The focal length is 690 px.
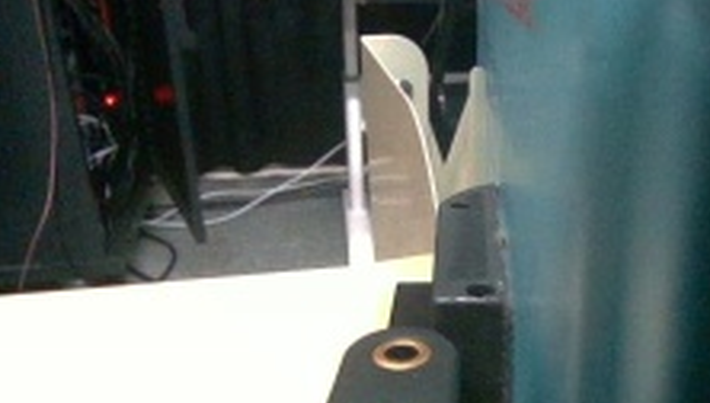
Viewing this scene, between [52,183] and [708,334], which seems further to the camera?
[52,183]

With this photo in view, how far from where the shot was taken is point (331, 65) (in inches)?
82.21

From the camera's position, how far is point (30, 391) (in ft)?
1.174

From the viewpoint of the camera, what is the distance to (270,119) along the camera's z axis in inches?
84.29

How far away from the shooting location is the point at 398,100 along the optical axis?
19.4 centimetres

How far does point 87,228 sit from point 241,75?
77.1cm

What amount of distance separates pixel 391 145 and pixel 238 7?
6.199 ft

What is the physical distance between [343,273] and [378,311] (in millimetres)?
53

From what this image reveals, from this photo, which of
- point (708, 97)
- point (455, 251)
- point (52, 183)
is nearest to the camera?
point (708, 97)

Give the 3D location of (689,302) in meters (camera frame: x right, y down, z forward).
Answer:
(0.020, 0.006, 0.038)

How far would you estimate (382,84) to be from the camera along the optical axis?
220 mm

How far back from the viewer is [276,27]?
80.49 inches

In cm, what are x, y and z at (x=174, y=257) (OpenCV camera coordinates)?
(-41.8, 13.4, 172.8)

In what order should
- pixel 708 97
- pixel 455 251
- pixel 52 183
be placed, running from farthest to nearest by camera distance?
pixel 52 183 > pixel 455 251 > pixel 708 97

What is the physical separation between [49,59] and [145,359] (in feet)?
3.511

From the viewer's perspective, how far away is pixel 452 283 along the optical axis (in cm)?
9.4

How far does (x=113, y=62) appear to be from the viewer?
186.9cm

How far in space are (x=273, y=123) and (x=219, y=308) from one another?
5.784ft

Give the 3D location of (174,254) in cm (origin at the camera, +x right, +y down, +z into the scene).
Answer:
(-42.4, 12.9, 175.1)

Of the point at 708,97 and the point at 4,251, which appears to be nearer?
the point at 708,97

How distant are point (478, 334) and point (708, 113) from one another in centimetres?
5.9

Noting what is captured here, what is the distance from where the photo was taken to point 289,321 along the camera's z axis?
1.312 ft
